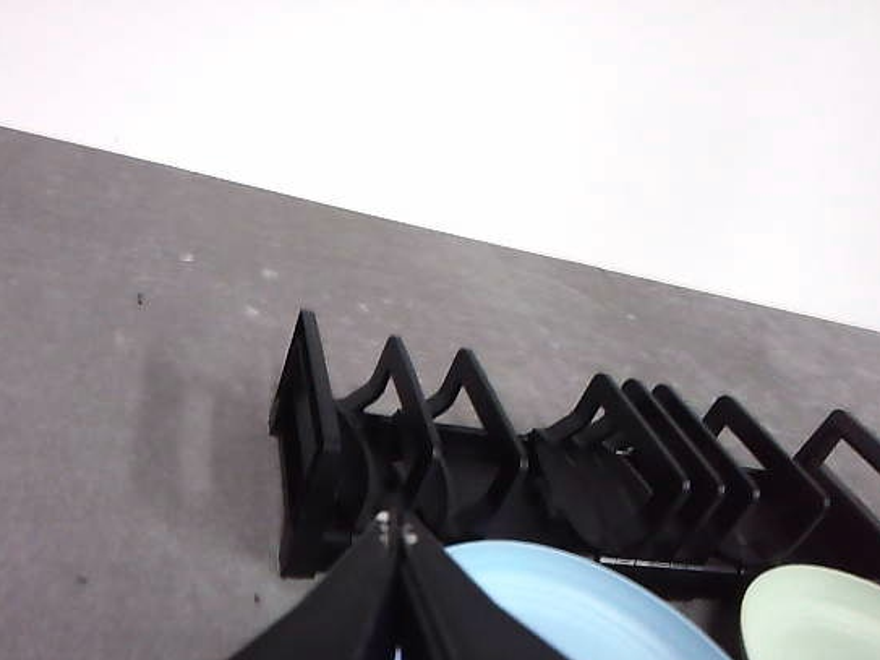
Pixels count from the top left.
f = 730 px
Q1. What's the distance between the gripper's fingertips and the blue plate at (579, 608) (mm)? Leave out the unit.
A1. 284

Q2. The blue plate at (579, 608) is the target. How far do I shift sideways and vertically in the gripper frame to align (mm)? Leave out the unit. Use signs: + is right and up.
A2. (93, -167)

